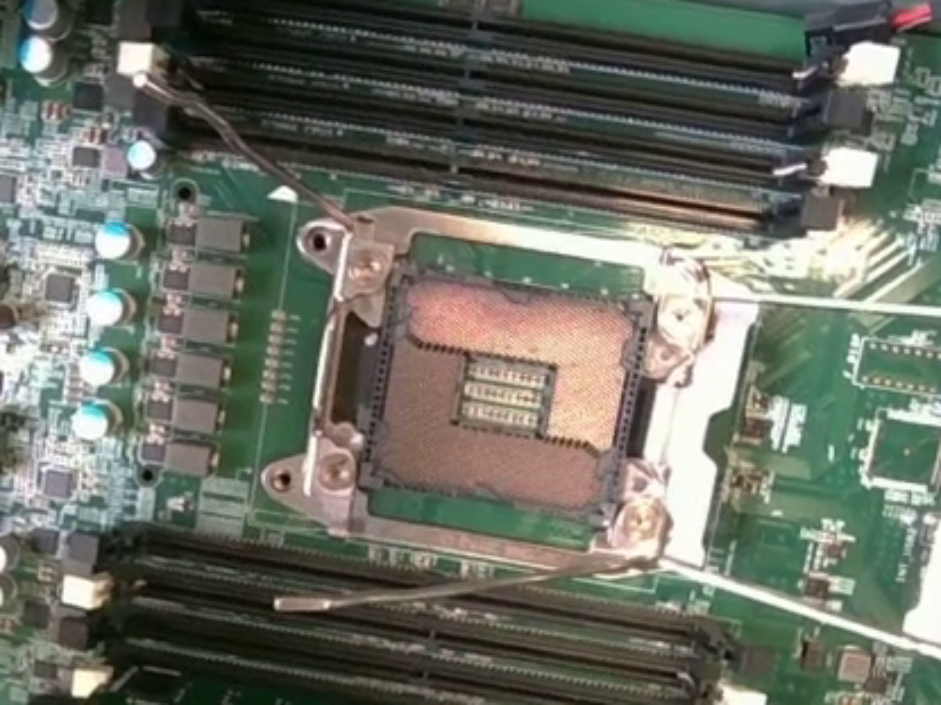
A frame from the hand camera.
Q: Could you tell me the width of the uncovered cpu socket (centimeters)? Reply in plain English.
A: The width across the uncovered cpu socket works out to 8.6cm.
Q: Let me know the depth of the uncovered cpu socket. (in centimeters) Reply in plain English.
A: From where the picture was taken, the uncovered cpu socket is about 20.4cm away.
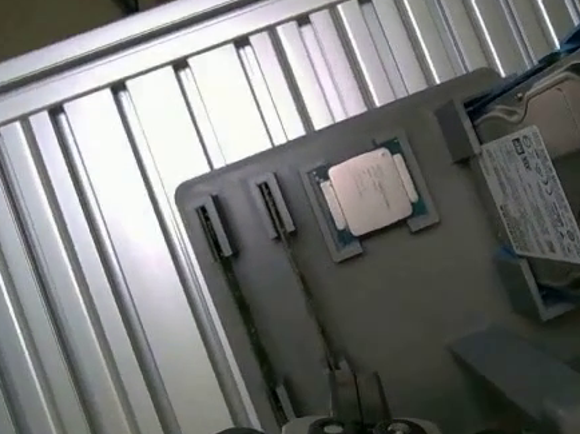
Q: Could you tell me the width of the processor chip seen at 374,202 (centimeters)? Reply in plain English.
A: The width across the processor chip seen at 374,202 works out to 3.9cm.
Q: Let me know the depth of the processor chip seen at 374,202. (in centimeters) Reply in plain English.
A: From where the picture was taken, the processor chip seen at 374,202 is about 29.6cm away.
